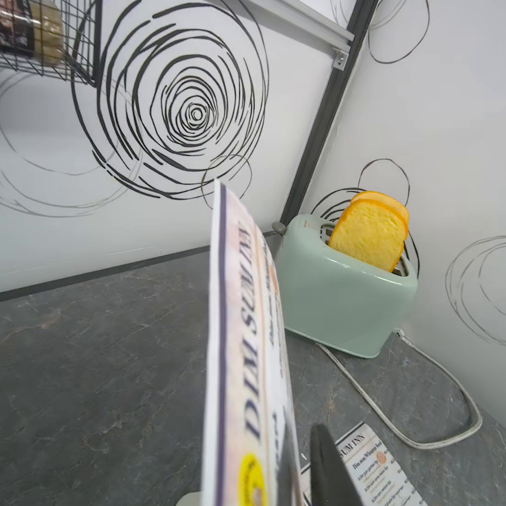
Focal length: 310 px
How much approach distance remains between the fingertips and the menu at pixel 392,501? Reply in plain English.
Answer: The approach depth from the fingertips to the menu at pixel 392,501 is about 147 mm.
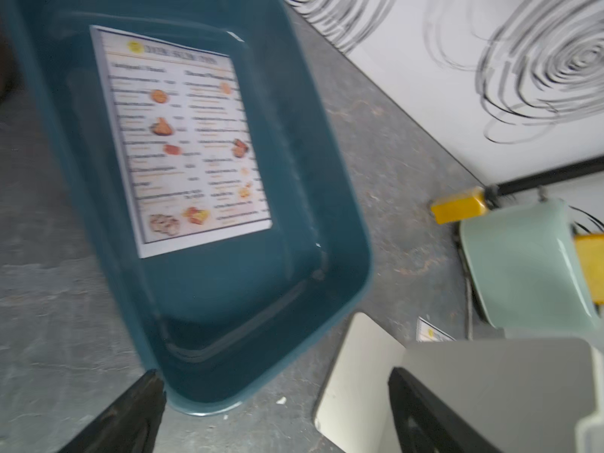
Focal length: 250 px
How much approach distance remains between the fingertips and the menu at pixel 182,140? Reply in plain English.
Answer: The approach depth from the fingertips to the menu at pixel 182,140 is about 209 mm.
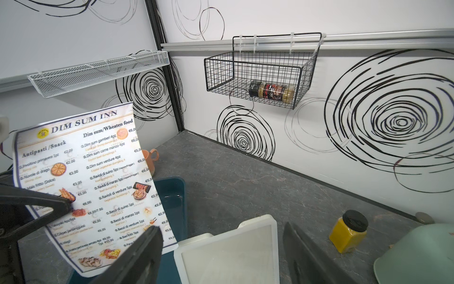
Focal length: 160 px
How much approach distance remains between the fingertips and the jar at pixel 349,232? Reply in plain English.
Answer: The approach depth from the fingertips to the jar at pixel 349,232 is about 172 mm.
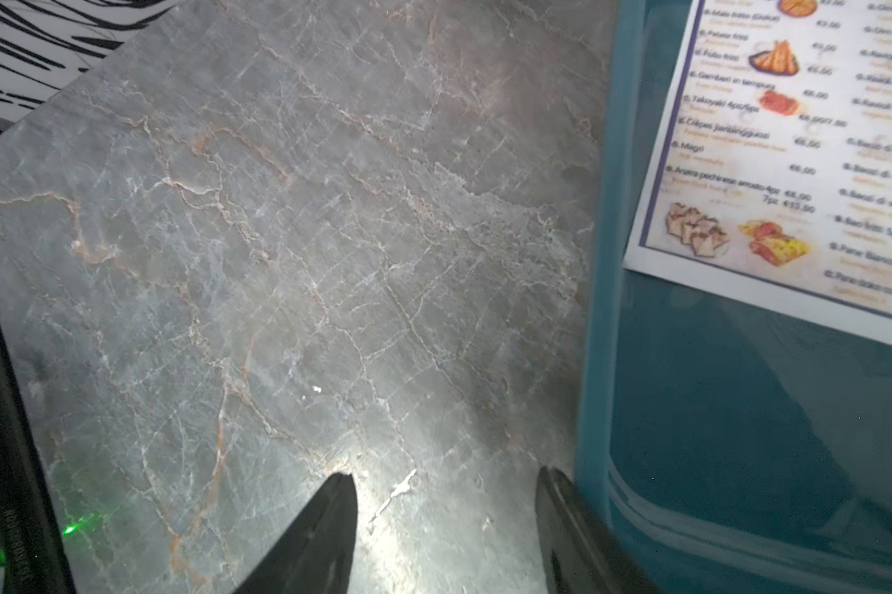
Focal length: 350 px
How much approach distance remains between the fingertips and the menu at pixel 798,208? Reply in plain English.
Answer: The approach depth from the fingertips to the menu at pixel 798,208 is about 93 mm.
